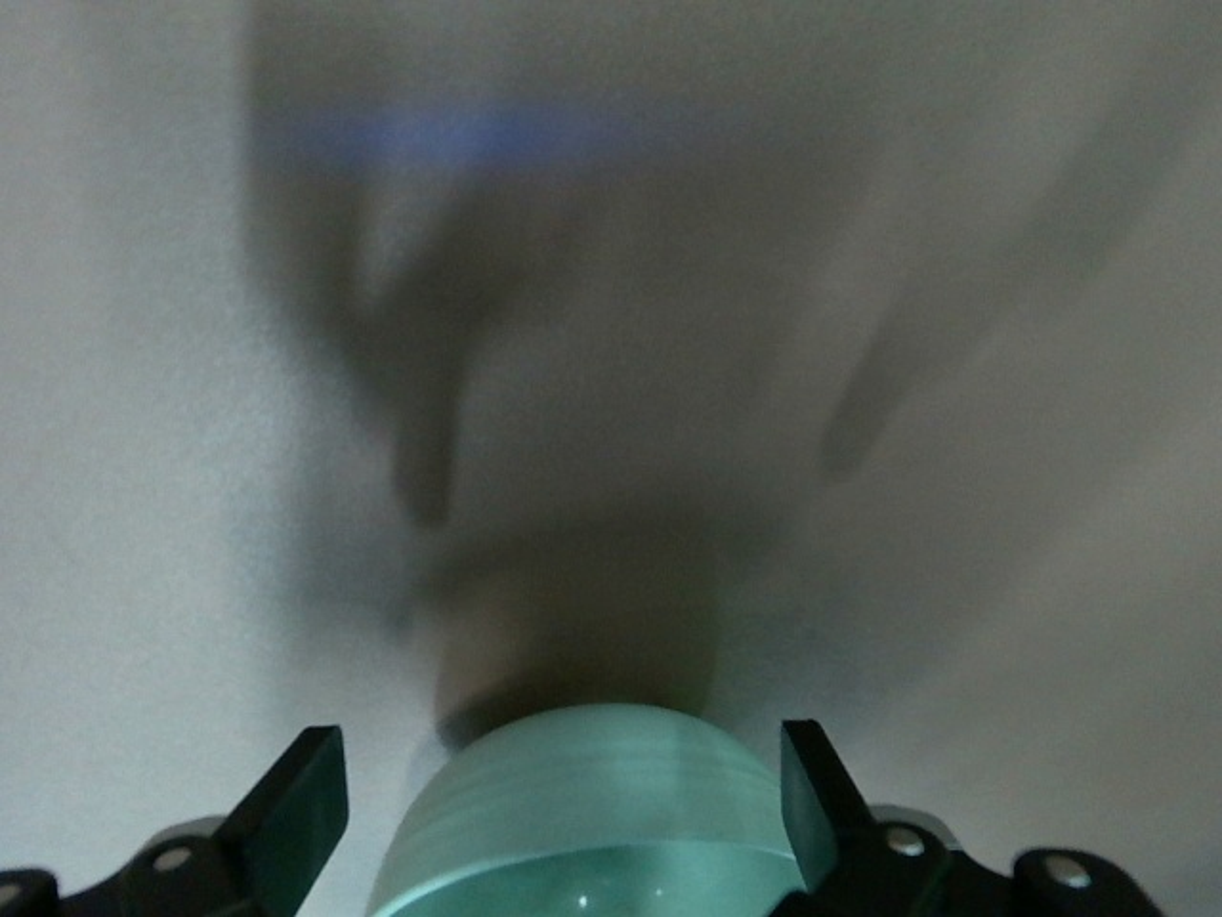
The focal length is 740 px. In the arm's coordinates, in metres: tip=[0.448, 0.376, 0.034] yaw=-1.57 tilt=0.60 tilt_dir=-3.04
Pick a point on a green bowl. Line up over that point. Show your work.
Green bowl: at (573, 820)
Going straight down, the gripper lands at: (561, 598)
Error right in the picture ≈ 0.000 m
Error up in the picture ≈ -0.011 m
Picture right, in the arm's axes = (cos(yaw), sin(yaw)) = (cos(-1.57), sin(-1.57)) = (0.001, -1.000)
Picture up, in the arm's axes = (-sin(yaw), cos(yaw)) = (1.000, 0.001)
Move = error right × picture right + error up × picture up = 0.000 × (0.001, -1.000) + (-0.011) × (1.000, 0.001) = (-0.011, 0.000) m
Goal = tip + move = (0.448, 0.376) + (-0.011, 0.000) = (0.437, 0.376) m
Length of the move = √((-0.011)² + 0.000²) = 0.011 m
Lined up to begin with (within 0.02 m)? 0.011 < 0.02, so yes
